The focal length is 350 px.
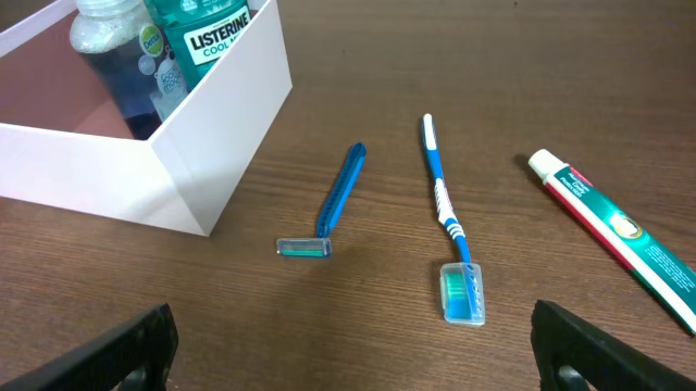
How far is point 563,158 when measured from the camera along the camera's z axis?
287 millimetres

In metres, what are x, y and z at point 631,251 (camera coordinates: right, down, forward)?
(0.177, 0.035, 0.215)

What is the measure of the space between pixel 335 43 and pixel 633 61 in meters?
0.325

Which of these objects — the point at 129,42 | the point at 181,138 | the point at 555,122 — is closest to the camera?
the point at 181,138

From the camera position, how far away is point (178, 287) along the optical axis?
0.232 metres

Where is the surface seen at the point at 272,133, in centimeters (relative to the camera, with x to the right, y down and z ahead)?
(-6.7, -5.7, 32.7)

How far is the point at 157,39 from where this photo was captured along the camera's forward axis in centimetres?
26.0

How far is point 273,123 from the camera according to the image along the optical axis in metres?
0.336

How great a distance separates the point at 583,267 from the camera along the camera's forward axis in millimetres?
226

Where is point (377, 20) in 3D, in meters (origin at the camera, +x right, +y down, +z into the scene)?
(0.043, -0.228, 0.460)

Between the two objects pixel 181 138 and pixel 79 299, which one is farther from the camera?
pixel 79 299

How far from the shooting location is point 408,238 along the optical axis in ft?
0.809

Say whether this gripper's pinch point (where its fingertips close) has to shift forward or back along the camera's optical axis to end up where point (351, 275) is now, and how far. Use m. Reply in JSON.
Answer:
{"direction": "forward", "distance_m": 0.136}

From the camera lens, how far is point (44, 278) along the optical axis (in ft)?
0.792

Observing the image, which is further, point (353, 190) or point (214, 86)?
point (353, 190)

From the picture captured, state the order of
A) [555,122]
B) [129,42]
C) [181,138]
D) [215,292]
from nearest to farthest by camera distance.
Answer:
[181,138] < [215,292] < [129,42] < [555,122]

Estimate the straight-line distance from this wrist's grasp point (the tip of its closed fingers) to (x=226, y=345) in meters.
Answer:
0.142

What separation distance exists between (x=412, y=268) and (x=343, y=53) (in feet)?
0.925

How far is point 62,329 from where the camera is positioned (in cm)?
21.8

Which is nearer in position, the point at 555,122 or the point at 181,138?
the point at 181,138

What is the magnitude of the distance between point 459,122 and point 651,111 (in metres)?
0.175

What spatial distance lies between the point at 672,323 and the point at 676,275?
27mm

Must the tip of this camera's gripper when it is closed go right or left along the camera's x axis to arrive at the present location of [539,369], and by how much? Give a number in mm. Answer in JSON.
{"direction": "right", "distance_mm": 51}

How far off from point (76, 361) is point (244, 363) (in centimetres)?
15.1

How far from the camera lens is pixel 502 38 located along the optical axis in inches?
16.33

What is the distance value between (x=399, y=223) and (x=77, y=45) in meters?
0.265

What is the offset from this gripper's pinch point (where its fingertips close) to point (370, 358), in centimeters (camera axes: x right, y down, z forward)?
(1.4, 5.8, 10.3)
